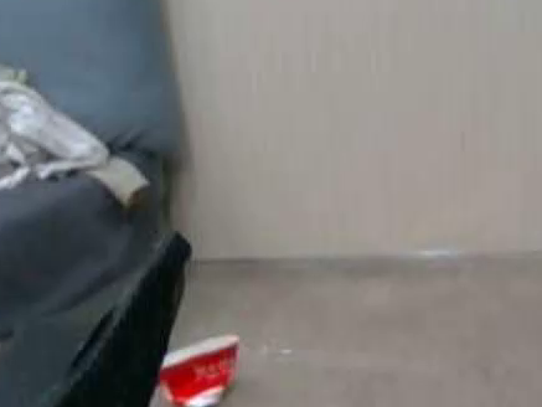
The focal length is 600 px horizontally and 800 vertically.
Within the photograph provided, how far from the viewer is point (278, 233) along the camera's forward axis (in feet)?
5.48

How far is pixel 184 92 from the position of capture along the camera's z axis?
67.02 inches

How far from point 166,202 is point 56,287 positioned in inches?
18.59

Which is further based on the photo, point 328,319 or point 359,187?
point 359,187

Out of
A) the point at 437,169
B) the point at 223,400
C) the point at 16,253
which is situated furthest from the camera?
the point at 437,169

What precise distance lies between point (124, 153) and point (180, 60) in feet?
0.77

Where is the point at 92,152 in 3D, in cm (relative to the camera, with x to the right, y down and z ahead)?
(-40.5, -8.4, 153.9)

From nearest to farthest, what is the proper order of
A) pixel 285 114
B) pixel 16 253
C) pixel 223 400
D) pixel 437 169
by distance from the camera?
pixel 223 400 → pixel 16 253 → pixel 437 169 → pixel 285 114

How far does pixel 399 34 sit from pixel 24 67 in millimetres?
921

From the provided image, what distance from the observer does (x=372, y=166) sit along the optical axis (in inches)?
60.27

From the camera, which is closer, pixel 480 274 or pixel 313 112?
pixel 480 274

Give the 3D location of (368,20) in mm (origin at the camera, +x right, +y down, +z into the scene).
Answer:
(236, -328, 1469)

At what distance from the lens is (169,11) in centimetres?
167.5

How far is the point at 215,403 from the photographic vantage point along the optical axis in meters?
1.13

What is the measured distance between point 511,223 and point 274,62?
2.187ft

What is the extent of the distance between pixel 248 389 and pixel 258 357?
0.328 feet

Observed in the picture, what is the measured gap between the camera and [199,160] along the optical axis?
1725 millimetres

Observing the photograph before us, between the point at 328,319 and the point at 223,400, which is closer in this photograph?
the point at 223,400

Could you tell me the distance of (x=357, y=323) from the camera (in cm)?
128.1

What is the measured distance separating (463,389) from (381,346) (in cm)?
21.1

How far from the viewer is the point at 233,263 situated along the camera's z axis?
1716mm

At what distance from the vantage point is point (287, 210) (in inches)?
64.90

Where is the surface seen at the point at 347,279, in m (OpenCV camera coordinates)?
(0.189, 0.142, 1.485)
